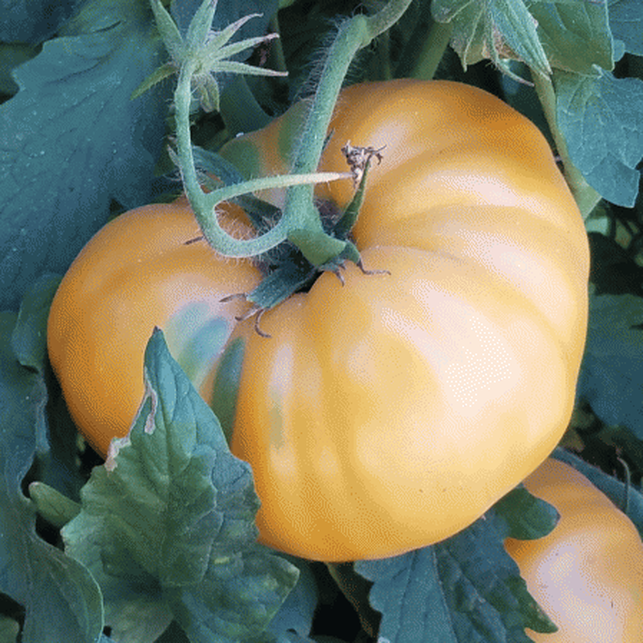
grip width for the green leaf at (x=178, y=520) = 4.1 cm
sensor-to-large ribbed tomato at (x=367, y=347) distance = 25.3 cm
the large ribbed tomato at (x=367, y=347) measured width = 11.1 cm
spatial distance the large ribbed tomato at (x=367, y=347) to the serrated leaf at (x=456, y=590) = 8.3 cm
